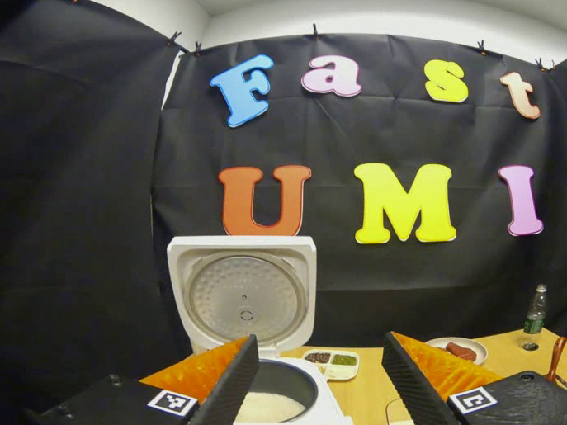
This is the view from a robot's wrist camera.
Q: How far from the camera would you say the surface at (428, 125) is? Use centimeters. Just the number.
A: 77.1
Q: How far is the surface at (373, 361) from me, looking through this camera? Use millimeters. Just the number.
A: 548
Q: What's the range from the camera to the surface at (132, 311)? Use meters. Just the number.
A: 0.718
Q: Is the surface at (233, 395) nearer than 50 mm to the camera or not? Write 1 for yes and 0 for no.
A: 0
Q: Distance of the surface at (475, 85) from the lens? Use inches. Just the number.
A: 28.6
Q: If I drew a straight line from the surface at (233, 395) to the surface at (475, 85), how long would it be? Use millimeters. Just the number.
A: 1212
